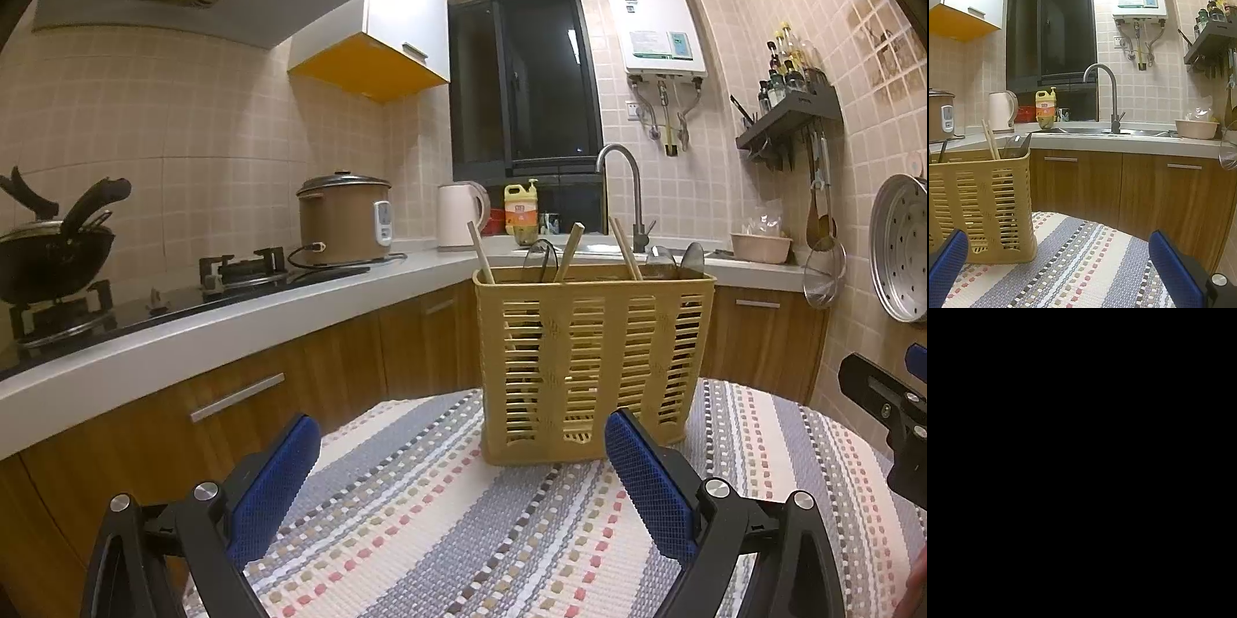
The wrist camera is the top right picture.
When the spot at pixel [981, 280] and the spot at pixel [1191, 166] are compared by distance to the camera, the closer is the spot at pixel [981, 280].
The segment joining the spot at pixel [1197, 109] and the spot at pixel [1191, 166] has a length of 34.2cm.
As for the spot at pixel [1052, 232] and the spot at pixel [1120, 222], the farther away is the spot at pixel [1120, 222].
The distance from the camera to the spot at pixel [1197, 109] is 96.6cm.
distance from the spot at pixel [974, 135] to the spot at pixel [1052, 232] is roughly 96.8cm
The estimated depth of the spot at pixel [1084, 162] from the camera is 90.0cm.
